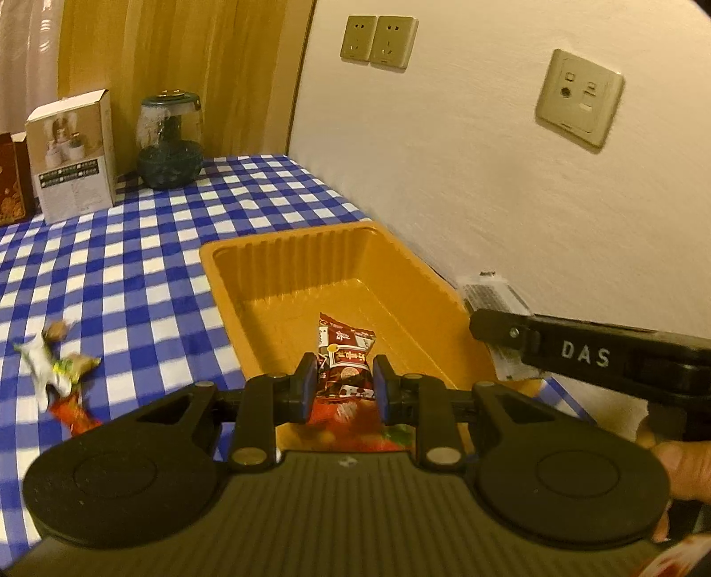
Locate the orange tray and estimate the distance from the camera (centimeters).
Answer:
[284, 244], 33.6 centimeters

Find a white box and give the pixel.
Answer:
(71, 155)

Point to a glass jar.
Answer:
(169, 137)

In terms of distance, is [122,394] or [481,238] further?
[481,238]

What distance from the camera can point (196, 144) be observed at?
493 millimetres

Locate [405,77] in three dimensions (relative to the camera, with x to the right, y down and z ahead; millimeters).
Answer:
(85, -291, 408)

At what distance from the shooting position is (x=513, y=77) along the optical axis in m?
0.284

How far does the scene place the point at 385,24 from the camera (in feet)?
1.299

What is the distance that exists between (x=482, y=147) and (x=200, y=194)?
43.5 centimetres

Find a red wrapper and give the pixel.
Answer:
(73,415)

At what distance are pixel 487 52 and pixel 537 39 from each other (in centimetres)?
7.0

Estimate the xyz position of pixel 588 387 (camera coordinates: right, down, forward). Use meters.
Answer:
(0.276, 0.122, 0.289)

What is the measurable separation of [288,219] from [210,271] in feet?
0.775

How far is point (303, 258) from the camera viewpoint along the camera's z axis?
1.164ft

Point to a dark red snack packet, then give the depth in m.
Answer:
(344, 350), 0.155 m

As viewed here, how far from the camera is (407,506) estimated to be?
47 mm

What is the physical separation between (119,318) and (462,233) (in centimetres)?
41.3

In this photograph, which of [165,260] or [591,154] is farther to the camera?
[165,260]

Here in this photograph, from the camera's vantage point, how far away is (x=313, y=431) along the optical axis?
0.220 meters

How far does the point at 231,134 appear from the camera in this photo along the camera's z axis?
0.617m

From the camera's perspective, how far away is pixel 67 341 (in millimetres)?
240

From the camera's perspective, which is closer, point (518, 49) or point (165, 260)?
point (518, 49)
